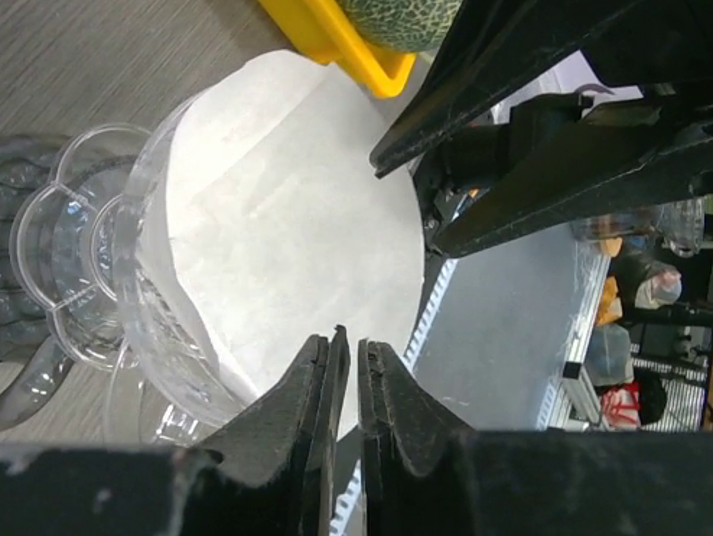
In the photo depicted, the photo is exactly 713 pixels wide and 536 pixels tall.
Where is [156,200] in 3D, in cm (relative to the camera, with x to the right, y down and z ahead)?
(-4.4, -1.5, 12.6)

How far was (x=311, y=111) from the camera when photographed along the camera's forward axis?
0.17 m

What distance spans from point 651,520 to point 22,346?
0.840ft

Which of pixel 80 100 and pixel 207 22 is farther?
pixel 207 22

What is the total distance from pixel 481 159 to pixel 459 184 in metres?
0.04

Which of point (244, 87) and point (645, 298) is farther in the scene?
point (645, 298)

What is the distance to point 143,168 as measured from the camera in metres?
0.13

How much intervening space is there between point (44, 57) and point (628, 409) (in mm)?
4091

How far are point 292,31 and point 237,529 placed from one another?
15.59 inches

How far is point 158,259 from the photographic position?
0.13 m

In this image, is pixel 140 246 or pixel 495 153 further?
pixel 495 153

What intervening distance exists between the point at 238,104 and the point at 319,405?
3.42 inches

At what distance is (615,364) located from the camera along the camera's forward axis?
11.557 feet

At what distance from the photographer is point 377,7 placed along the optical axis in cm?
33.9

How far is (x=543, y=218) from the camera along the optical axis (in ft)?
0.54

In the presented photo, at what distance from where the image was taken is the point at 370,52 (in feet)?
1.25

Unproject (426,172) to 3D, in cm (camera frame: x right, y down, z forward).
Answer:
(6.7, -9.1, 54.6)

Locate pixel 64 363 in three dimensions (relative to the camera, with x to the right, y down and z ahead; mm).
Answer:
(-108, 35, 208)

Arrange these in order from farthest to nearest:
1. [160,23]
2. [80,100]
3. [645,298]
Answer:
[645,298] → [160,23] → [80,100]

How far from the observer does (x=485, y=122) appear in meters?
0.62

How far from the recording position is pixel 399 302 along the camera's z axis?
0.20 metres

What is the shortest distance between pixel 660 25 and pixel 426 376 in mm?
452

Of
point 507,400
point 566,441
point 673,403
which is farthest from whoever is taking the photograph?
point 673,403
